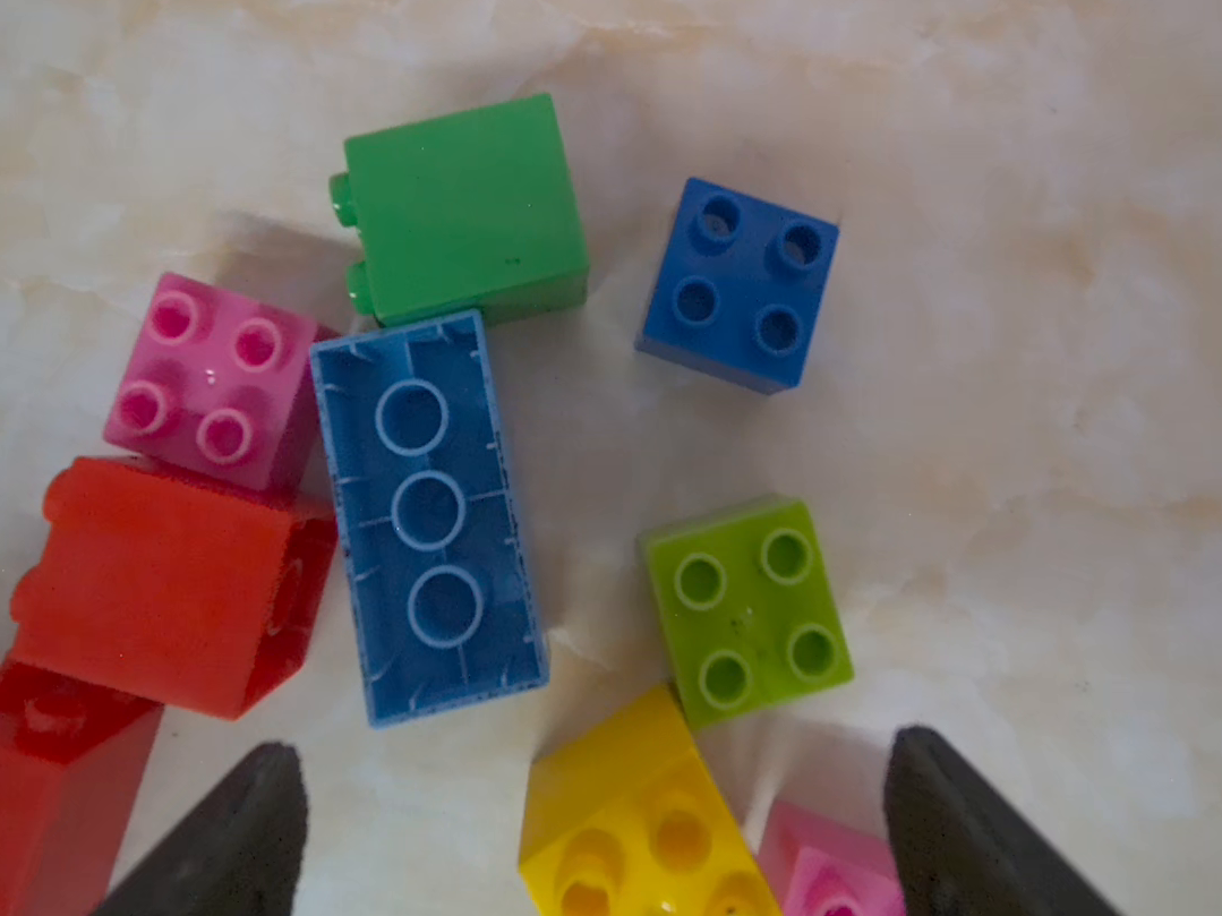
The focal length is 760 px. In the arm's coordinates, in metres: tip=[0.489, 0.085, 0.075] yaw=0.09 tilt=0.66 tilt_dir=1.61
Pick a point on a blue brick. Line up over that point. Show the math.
Blue brick: at (453, 645)
Spot straight below the gripper: (587, 675)
Gap right in the image ≈ -0.024 m
Gap up in the image ≈ 0.009 m
Image right, in the arm's axes = (cos(yaw), sin(yaw)) = (cos(0.09), sin(0.09)) = (0.996, 0.090)
Image up, in the arm's axes = (-sin(yaw), cos(yaw)) = (-0.090, 0.996)
Move = gap right * image right + gap up * image up = -0.024 * (0.996, 0.090) + 0.009 * (-0.090, 0.996) = (-0.025, 0.007) m
Target = tip + move = (0.489, 0.085) + (-0.025, 0.007) = (0.464, 0.092) m
Length of the move = sqrt((-0.025)^2 + 0.007^2) = 0.026 m
Lined up already (within 0.02 m)? 0.026 >= 0.02, so no
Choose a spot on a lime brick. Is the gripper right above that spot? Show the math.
Lime brick: at (740, 570)
Spot straight below the gripper: (587, 675)
Gap right in the image ≈ 0.028 m
Gap up in the image ≈ 0.022 m
Image right, in the arm's axes = (cos(yaw), sin(yaw)) = (cos(0.09), sin(0.09)) = (0.996, 0.090)
Image up, in the arm's axes = (-sin(yaw), cos(yaw)) = (-0.090, 0.996)
Move = gap right * image right + gap up * image up = 0.028 * (0.996, 0.090) + 0.022 * (-0.090, 0.996) = (0.026, 0.024) m
Target = tip + move = (0.489, 0.085) + (0.026, 0.024) = (0.515, 0.109) m
Length of the move = sqrt(0.026^2 + 0.024^2) = 0.035 m
Lined up (within 0.02 m)? 0.035 >= 0.02, so no
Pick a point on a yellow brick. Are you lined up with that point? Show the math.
Yellow brick: at (657, 905)
Spot straight below the gripper: (587, 675)
Gap right in the image ≈ 0.010 m
Gap up in the image ≈ -0.024 m
Image right, in the arm's axes = (cos(yaw), sin(yaw)) = (cos(0.09), sin(0.09)) = (0.996, 0.090)
Image up, in the arm's axes = (-sin(yaw), cos(yaw)) = (-0.090, 0.996)
Move = gap right * image right + gap up * image up = 0.010 * (0.996, 0.090) + (-0.024) * (-0.090, 0.996) = (0.012, -0.023) m
Target = tip + move = (0.489, 0.085) + (0.012, -0.023) = (0.501, 0.062) m
Length of the move = sqrt(0.012^2 + (-0.023)^2) = 0.026 m
Lined up (within 0.02 m)? 0.026 >= 0.02, so no
